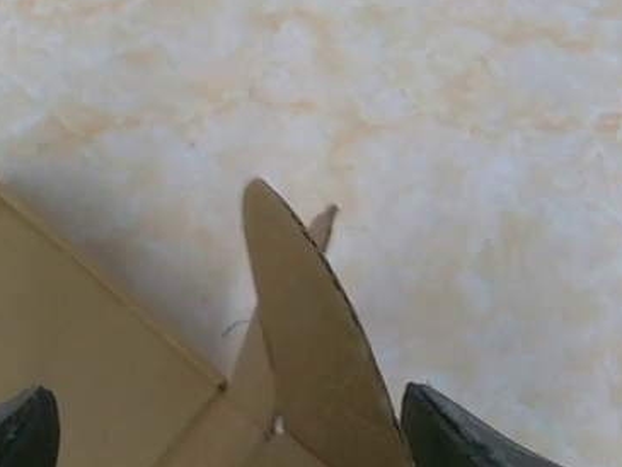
How far off is the surface at 486,198 from whoever took this picture in centimeters? Answer in a sentence. Answer: I'd estimate 42.3 cm.
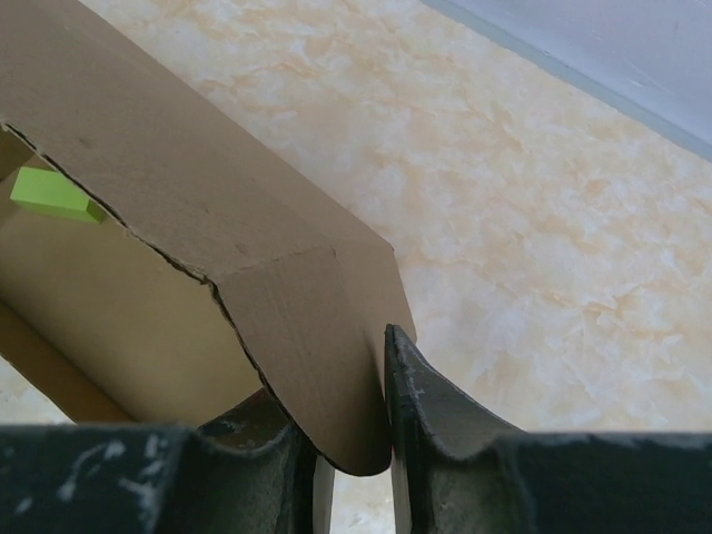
How far off is the surface at 553,368 from whoever took this picture in centimeters? Answer in a sentence. Answer: I'd estimate 34.7 cm.
